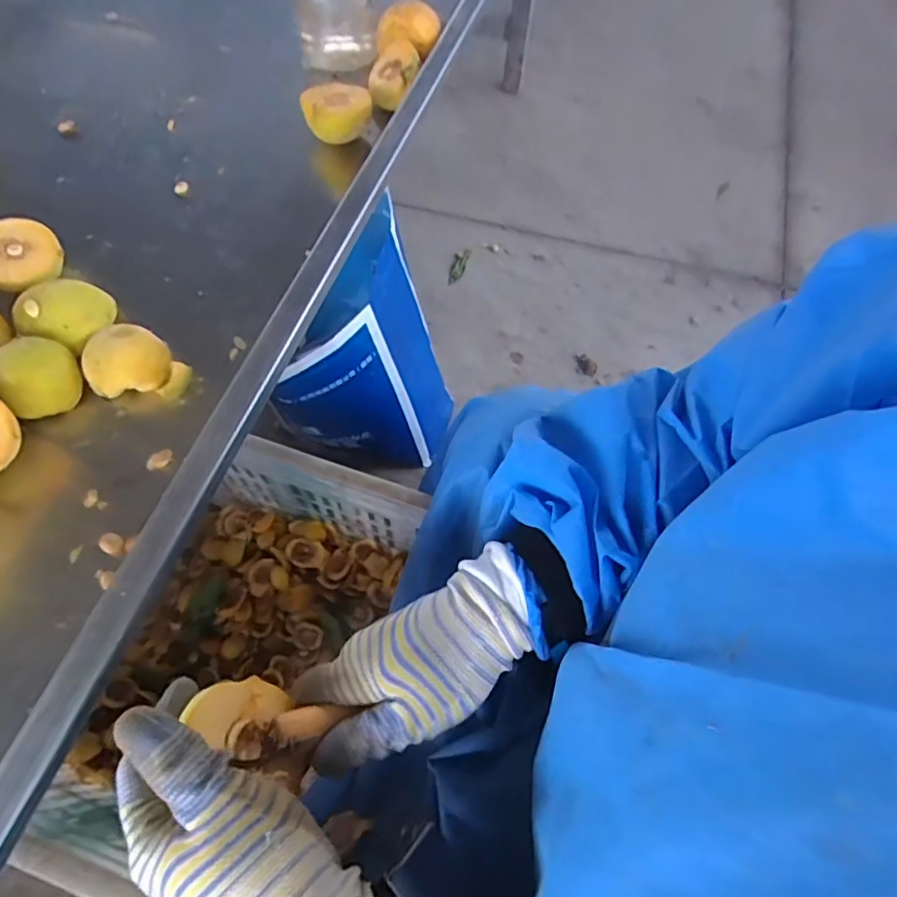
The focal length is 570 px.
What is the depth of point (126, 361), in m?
0.418
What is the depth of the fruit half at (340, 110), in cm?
55.7
